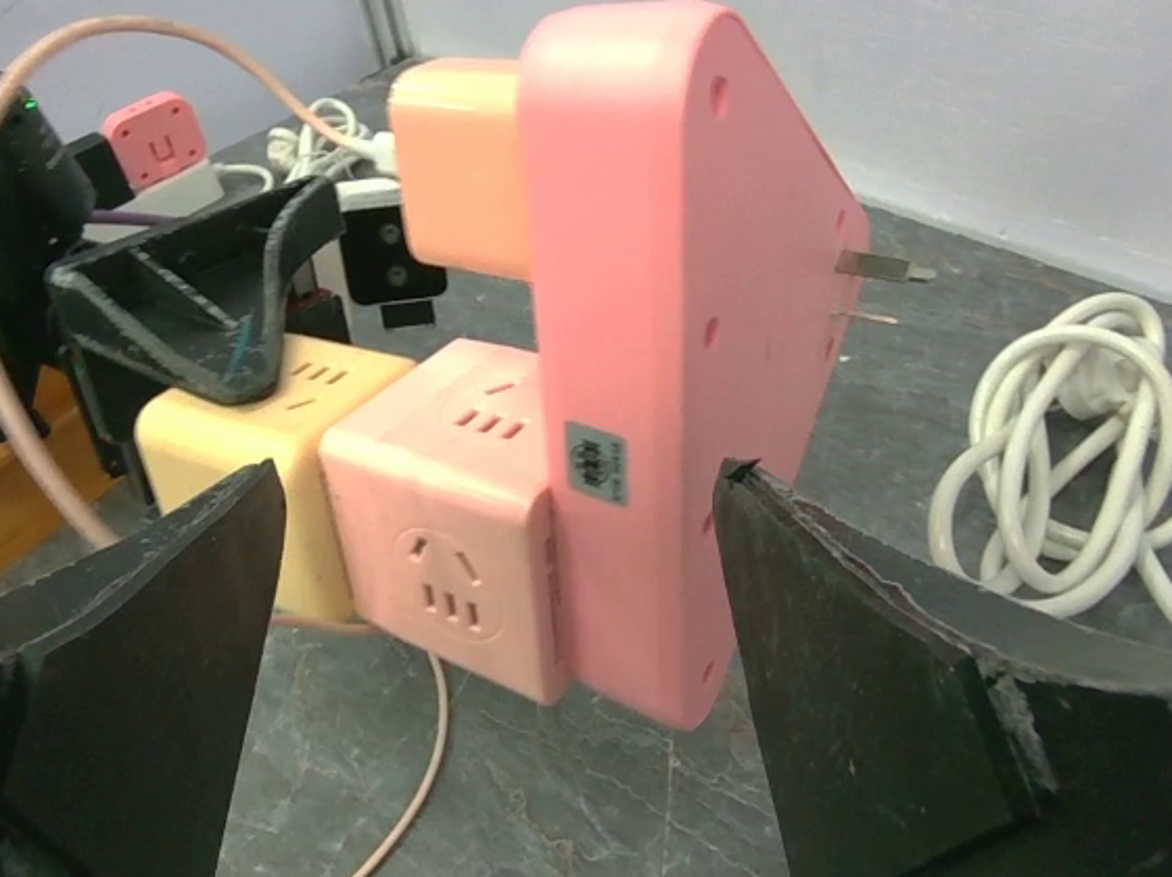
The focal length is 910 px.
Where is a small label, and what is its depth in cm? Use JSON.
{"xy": [594, 447], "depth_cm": 16.4}
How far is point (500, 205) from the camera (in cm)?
17.3
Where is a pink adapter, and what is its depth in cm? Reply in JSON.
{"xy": [435, 458], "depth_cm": 19.3}
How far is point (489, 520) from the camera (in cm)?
18.1
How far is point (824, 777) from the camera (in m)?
0.10
